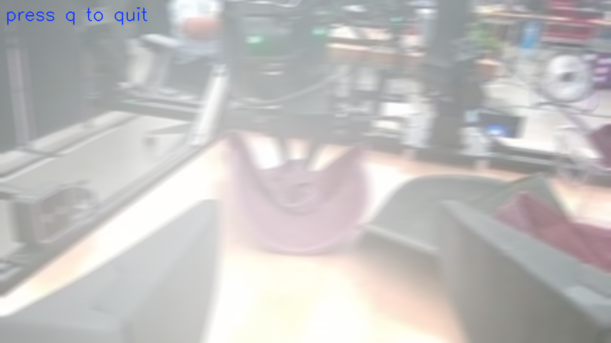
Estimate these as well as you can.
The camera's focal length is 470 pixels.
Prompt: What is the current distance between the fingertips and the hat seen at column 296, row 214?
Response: about 15.7 inches

